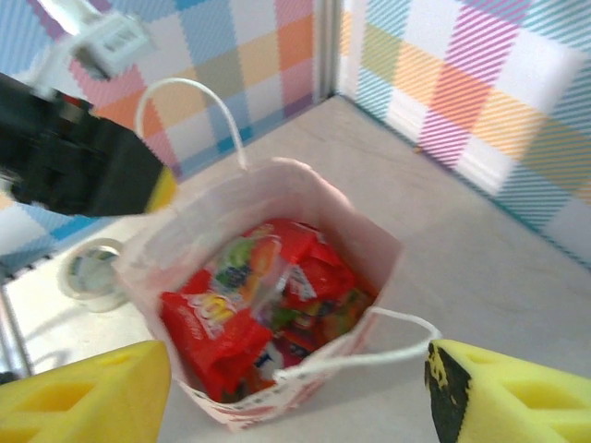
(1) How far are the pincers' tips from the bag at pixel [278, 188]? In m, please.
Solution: Distance is 0.271 m.
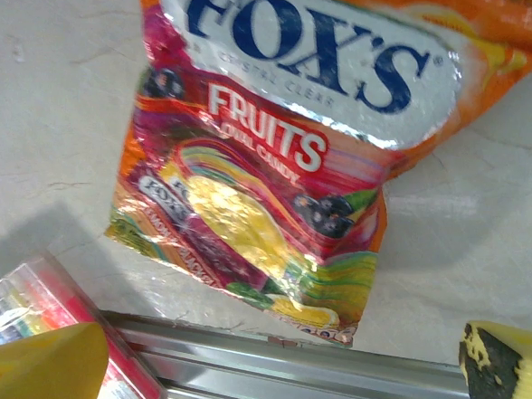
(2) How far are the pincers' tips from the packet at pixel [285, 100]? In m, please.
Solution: Distance is 0.066 m.
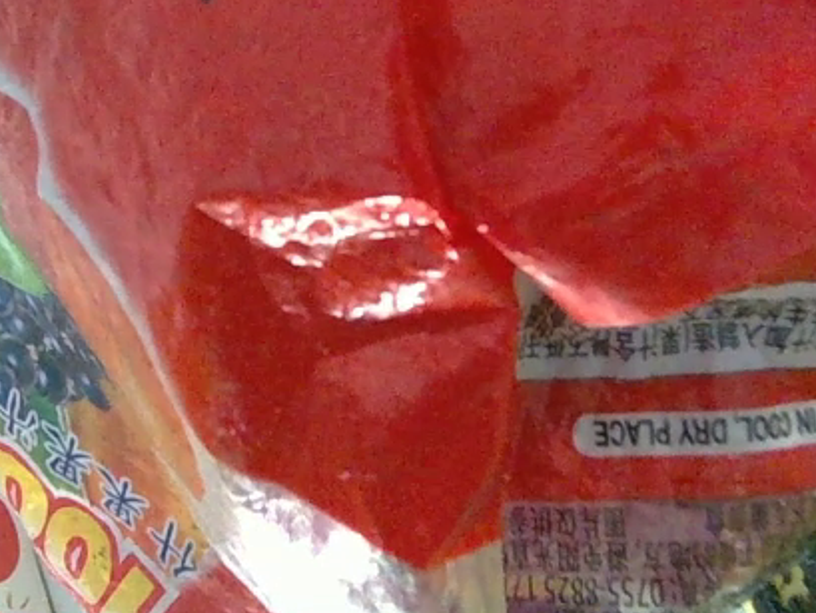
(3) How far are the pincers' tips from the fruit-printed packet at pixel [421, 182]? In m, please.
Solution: Distance is 0.061 m.
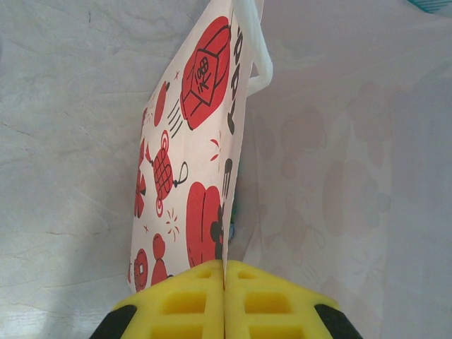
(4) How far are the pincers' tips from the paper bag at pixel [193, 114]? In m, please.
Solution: Distance is 0.077 m.
